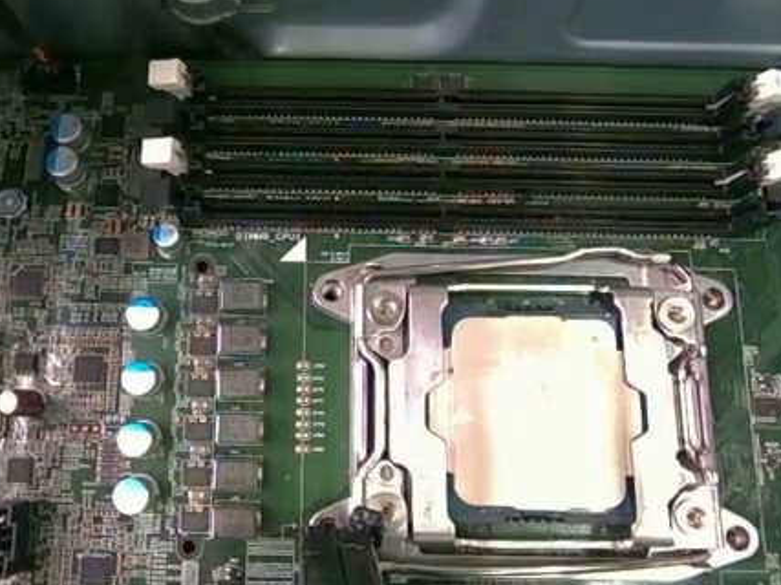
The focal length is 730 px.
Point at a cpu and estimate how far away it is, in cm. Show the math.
Location: (533, 412)
Edges: (428, 408), (629, 418)
Size in pixels = sqrt((629 - 428)^2 + (418 - 408)^2) = 201 px
Real size: about 4.6 cm
Depth = focal length * real size / size in pixels = 730 * 4.6 / 201 = 16.7 cm
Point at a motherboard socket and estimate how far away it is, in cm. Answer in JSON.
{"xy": [388, 372], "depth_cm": 17.1}
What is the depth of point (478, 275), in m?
0.178
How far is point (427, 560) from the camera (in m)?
0.165
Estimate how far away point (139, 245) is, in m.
0.183
